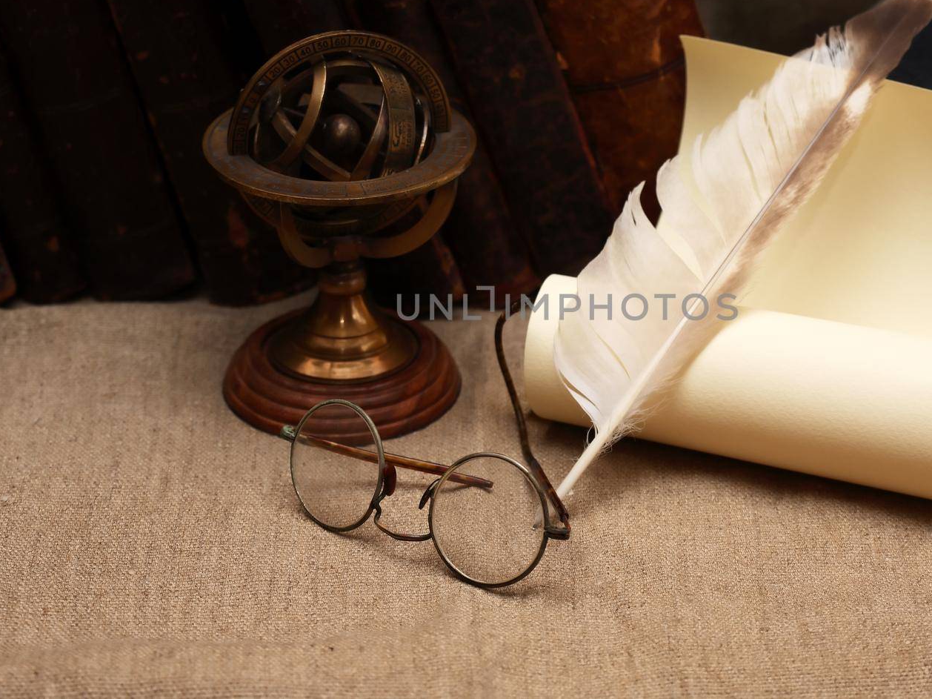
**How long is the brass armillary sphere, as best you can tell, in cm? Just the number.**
16.6

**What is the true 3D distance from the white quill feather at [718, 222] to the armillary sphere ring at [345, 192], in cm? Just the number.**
16.4

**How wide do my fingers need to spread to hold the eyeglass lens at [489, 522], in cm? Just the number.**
4.9

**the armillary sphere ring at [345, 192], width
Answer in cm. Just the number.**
10.7

